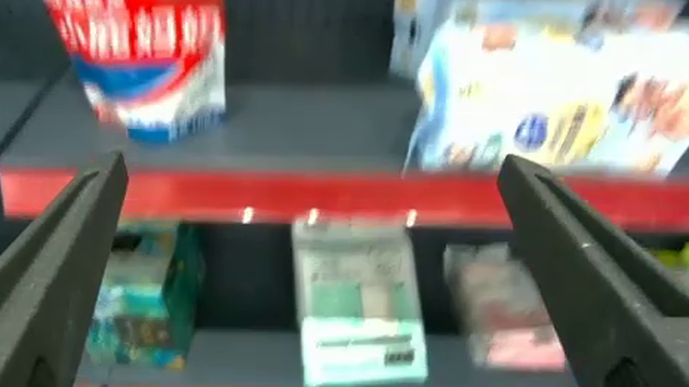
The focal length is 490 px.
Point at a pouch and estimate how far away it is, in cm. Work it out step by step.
Position in the image: (132, 20)
Opposite edges: (57, 28), (224, 28)
Span in pixels = 224 − 57 = 167 px
Actual span ≈ 13.2 cm
Depth = focal length × actual span / span in pixels = 490 × 13.2 / 167 = 38.7 cm
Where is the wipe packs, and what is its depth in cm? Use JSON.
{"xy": [562, 71], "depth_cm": 34.8}
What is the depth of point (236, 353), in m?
0.696
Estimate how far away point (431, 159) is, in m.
0.395
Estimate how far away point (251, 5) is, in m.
0.602
